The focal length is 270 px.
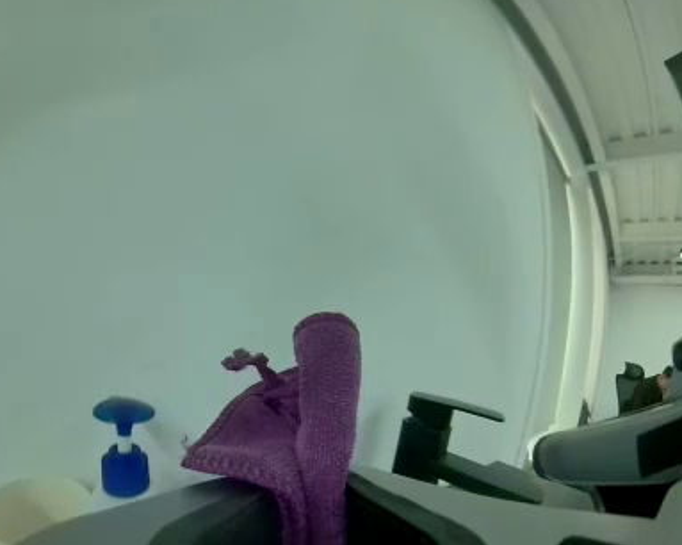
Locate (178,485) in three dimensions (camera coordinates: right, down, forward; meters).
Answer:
(-0.135, 0.178, 0.155)

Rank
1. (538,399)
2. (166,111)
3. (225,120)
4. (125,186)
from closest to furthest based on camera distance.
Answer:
(125,186), (166,111), (225,120), (538,399)

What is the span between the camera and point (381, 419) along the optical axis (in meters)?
0.307

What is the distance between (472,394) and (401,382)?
0.211 metres

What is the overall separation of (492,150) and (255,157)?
0.563m

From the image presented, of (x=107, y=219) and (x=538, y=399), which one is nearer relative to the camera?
(x=107, y=219)

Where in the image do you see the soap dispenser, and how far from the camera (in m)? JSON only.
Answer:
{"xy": [123, 453], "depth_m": 0.101}

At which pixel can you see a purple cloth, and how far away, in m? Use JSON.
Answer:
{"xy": [324, 503], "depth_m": 0.070}

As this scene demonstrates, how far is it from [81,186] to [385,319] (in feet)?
1.079

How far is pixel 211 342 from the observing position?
198 millimetres

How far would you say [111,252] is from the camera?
0.524ft

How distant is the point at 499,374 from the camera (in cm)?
51.8

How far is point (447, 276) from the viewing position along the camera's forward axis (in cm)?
41.4

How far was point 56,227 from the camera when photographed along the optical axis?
5.32 inches

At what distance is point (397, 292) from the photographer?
34.1 cm

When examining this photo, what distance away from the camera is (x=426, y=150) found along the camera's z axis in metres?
0.413

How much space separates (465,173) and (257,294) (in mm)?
441

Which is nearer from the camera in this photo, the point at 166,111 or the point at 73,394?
the point at 73,394

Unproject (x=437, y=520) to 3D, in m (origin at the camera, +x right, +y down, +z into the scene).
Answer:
(0.028, 0.061, 0.050)
